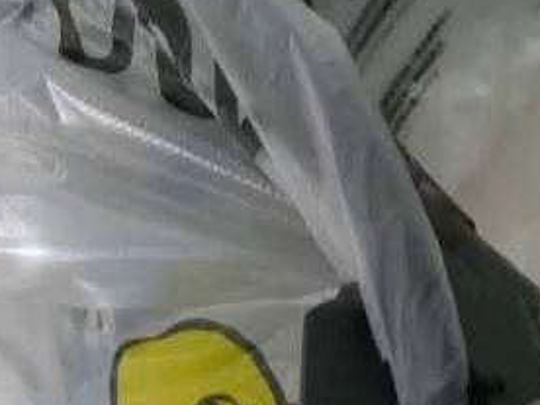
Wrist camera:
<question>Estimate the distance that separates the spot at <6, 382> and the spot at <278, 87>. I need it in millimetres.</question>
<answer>About 103 millimetres.</answer>
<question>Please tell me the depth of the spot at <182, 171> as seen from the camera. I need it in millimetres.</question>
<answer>That's 156 millimetres.</answer>
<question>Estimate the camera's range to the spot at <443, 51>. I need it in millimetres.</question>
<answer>I'd estimate 335 millimetres.</answer>
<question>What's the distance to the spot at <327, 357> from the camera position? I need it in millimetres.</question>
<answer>Maybe 109 millimetres.</answer>
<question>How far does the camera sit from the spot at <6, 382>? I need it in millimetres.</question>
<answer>175 millimetres from the camera.</answer>
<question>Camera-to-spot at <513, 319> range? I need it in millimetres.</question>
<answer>Approximately 109 millimetres.</answer>
